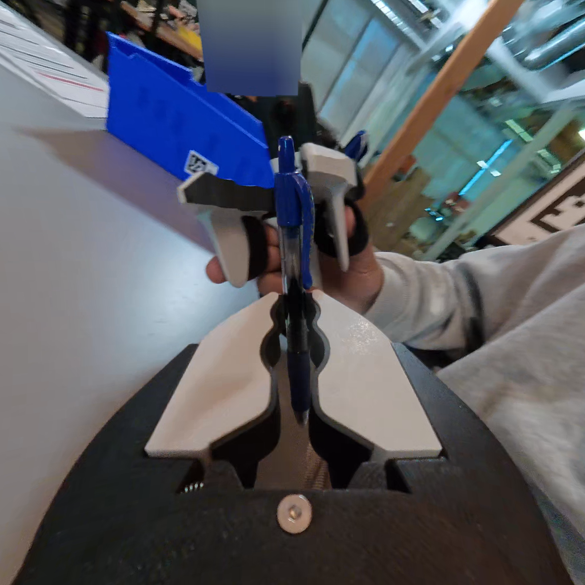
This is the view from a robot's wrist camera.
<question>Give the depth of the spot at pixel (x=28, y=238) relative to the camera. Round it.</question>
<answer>8 in</answer>
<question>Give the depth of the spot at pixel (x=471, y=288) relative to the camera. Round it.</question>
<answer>14 in</answer>
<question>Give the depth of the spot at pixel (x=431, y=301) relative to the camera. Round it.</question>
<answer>13 in</answer>
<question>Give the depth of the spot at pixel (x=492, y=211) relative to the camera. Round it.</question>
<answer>150 in</answer>
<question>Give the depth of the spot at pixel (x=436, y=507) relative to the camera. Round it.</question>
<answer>2 in</answer>
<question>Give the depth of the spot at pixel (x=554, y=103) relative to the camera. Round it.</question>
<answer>128 in</answer>
